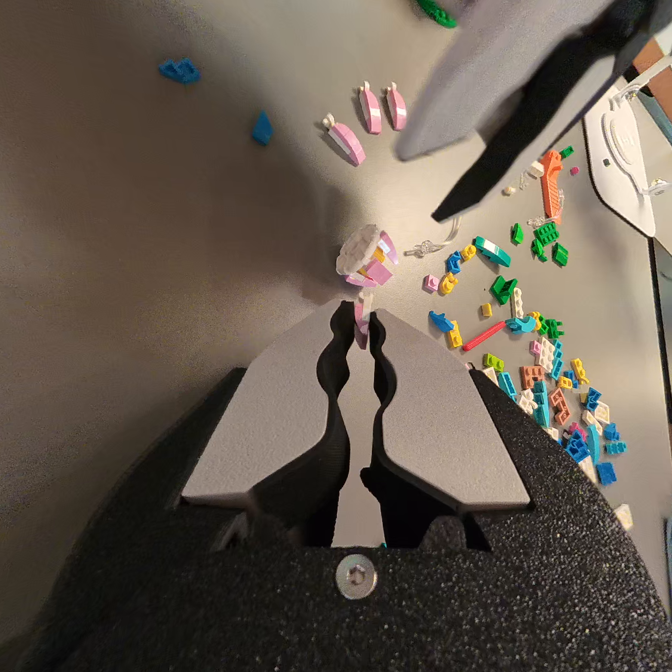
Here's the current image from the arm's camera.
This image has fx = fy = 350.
As for the spot at (73, 606) and the spot at (82, 347), the farther away is the spot at (82, 347).
Measured from the camera, the farther of the spot at (541, 165) and the spot at (200, 460) is the spot at (541, 165).
The spot at (36, 351) sits 5 in from the camera.
The estimated distance from the spot at (73, 606) to the spot at (82, 347) is 4 in.
